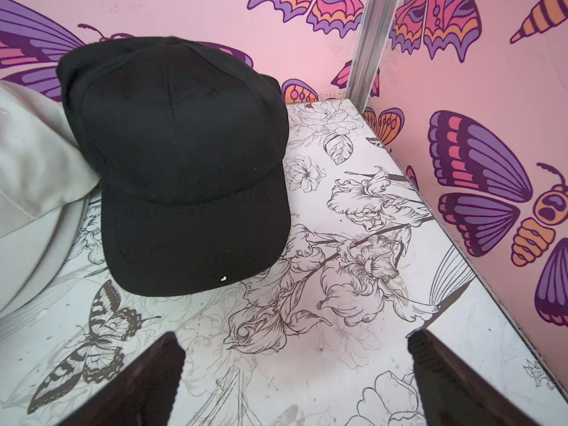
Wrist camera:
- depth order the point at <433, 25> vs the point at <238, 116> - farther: point at <433, 25>
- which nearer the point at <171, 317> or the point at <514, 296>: point at <171, 317>
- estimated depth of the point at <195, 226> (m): 0.222
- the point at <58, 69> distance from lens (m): 0.208
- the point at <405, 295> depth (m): 0.232
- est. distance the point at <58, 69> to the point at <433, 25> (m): 0.405
